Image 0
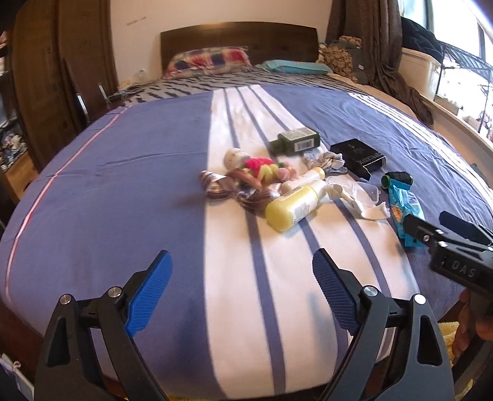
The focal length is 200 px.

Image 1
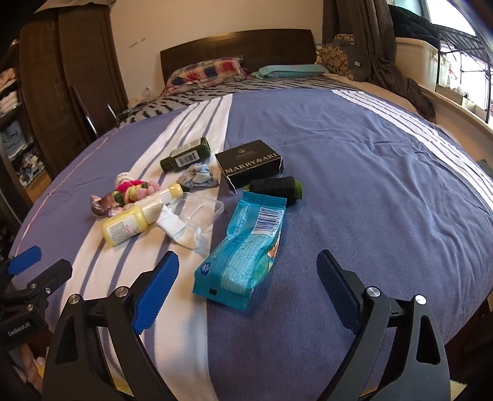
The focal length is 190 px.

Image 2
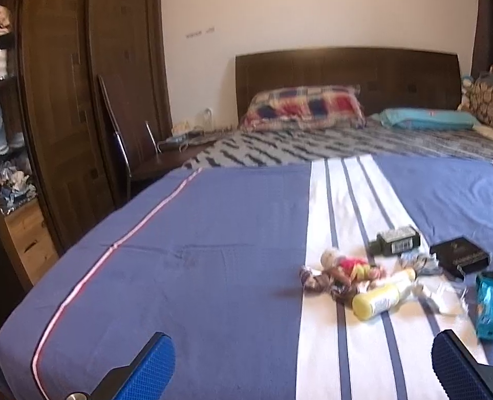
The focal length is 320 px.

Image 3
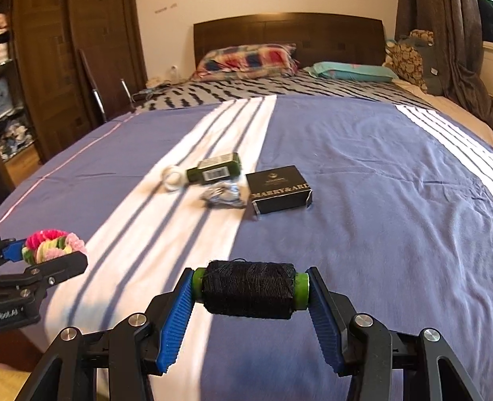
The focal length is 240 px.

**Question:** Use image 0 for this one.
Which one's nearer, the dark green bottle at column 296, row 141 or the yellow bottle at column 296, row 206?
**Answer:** The yellow bottle

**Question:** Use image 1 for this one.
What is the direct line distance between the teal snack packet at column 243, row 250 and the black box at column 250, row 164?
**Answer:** 12.3 cm

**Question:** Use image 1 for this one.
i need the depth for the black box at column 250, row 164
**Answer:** 22.1 cm

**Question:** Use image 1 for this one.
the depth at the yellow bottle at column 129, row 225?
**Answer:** 17.8 cm

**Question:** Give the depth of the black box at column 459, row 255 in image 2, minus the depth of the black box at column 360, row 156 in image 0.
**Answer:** 11.3 cm

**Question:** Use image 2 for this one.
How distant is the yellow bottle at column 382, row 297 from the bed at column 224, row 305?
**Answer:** 20.3 cm

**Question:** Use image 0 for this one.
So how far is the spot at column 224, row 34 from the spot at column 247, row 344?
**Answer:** 194.5 cm

